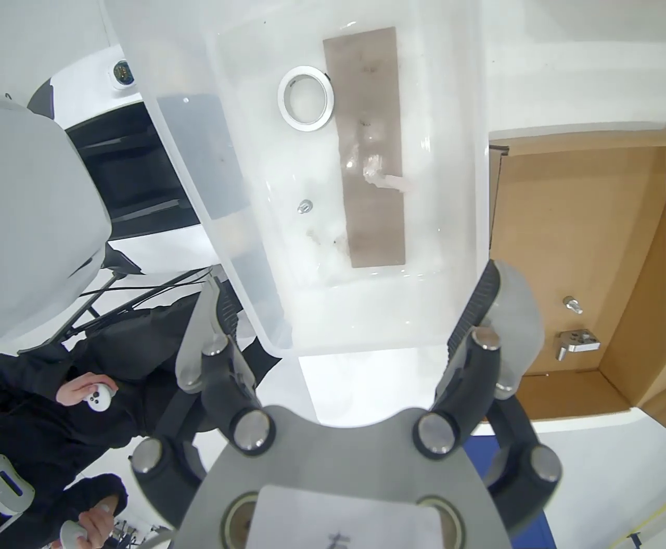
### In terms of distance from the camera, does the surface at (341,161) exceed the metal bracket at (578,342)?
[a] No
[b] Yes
a

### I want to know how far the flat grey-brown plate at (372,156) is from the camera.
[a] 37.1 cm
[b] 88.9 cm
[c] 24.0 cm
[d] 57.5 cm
c

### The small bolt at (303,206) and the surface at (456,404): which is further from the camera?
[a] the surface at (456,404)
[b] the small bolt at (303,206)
b

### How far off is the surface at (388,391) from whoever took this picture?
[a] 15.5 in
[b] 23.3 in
a

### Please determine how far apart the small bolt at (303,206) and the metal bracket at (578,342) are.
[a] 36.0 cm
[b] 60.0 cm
a

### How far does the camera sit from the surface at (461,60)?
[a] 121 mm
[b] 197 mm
b

